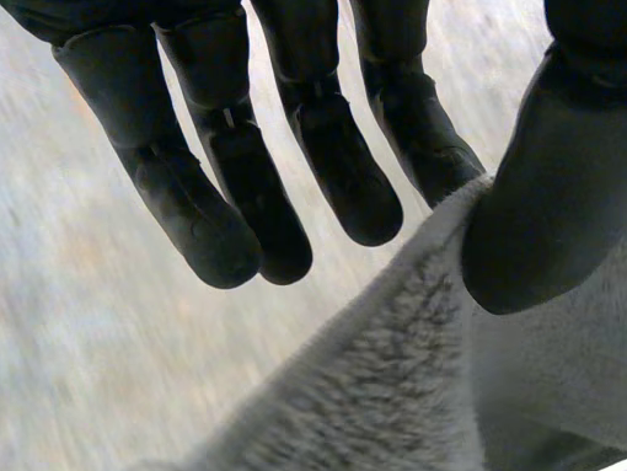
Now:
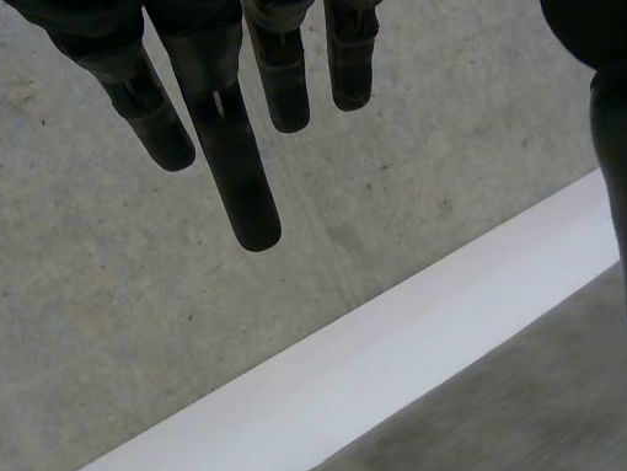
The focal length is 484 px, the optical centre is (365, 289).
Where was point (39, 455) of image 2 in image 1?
out of view
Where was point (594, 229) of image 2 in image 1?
out of view
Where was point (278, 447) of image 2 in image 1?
out of view
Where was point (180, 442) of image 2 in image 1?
out of view
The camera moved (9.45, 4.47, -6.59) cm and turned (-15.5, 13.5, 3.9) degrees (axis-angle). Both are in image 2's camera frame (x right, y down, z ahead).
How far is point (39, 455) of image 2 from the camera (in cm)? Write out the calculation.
In image 1: out of view, so can't triangulate
Depth by eye ≈ 55.9 cm
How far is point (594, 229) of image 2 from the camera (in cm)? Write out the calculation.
In image 1: out of view, so can't triangulate
Depth by eye ≈ 59.4 cm
